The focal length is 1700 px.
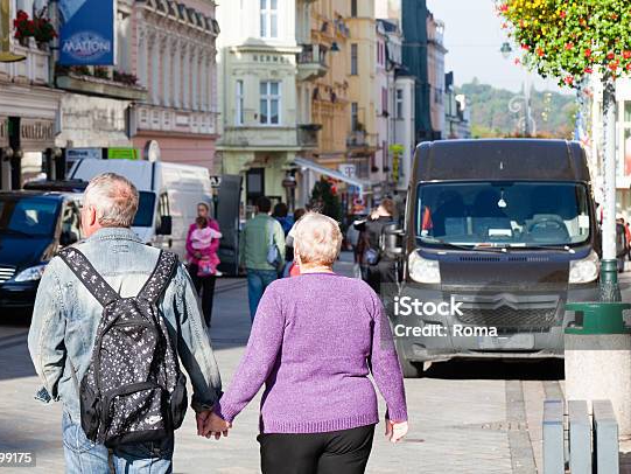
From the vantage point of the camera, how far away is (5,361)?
17.1m

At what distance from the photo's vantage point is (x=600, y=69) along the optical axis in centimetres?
2033

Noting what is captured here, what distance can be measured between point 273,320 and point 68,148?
35.9 meters

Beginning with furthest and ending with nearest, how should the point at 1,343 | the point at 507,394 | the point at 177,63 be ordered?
1. the point at 177,63
2. the point at 1,343
3. the point at 507,394

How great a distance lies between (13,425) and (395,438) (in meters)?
6.05

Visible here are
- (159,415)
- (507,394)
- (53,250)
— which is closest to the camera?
(159,415)

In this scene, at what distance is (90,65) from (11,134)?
4.70 m

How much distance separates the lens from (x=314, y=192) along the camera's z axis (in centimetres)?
7000

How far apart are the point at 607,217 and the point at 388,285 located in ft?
8.93

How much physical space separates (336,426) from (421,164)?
34.0ft

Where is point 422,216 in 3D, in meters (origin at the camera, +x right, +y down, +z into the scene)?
(1.03, -0.20, 16.33)

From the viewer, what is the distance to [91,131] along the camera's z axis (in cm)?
4372

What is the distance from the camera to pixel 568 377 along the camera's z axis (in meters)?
11.8

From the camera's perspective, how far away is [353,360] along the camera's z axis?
6453 mm

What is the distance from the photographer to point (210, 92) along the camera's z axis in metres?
61.7

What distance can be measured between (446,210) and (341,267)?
28026 mm

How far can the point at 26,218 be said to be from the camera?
23.3 metres

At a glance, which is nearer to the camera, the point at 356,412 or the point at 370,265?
the point at 356,412

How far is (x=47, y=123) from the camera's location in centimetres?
3938

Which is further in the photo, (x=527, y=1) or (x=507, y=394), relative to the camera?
(x=527, y=1)

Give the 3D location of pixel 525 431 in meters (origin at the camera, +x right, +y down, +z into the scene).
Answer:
(1.51, 1.40, 12.24)

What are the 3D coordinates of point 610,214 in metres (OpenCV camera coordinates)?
(3.51, -0.27, 20.25)

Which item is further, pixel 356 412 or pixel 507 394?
pixel 507 394
